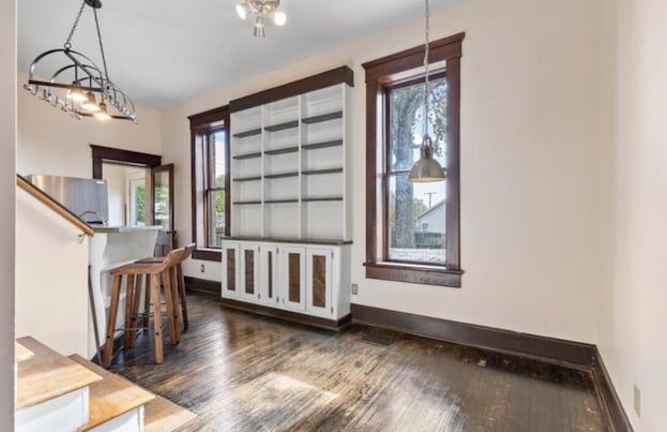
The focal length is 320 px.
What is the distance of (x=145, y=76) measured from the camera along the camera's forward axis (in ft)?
14.8

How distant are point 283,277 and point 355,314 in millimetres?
939

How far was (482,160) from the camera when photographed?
114 inches

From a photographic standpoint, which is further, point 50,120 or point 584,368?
point 50,120

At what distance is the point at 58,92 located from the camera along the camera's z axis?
4.73 m

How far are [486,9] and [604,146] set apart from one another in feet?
5.17

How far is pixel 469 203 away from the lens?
9.71ft

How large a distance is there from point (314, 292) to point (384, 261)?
85 centimetres

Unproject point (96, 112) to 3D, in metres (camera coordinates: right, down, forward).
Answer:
(-2.09, -0.92, 2.86)

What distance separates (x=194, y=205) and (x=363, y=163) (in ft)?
10.4

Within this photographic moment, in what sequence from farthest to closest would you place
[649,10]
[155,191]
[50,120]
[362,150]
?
[155,191], [50,120], [362,150], [649,10]

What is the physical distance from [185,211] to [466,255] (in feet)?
14.8

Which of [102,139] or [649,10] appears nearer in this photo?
[649,10]

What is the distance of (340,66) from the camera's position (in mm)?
3653

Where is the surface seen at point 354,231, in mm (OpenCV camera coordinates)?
(243, 169, 3649)

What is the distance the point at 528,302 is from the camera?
2.68 metres

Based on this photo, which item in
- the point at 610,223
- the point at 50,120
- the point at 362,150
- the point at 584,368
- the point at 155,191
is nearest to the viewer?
the point at 610,223

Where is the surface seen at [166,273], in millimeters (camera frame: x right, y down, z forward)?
(-1436, 497, 2782)

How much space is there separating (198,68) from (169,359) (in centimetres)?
355

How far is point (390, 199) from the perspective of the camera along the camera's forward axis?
357cm

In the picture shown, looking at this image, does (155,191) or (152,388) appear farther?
(155,191)

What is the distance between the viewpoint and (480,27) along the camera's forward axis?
2.89 m

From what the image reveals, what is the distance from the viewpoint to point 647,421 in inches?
55.4
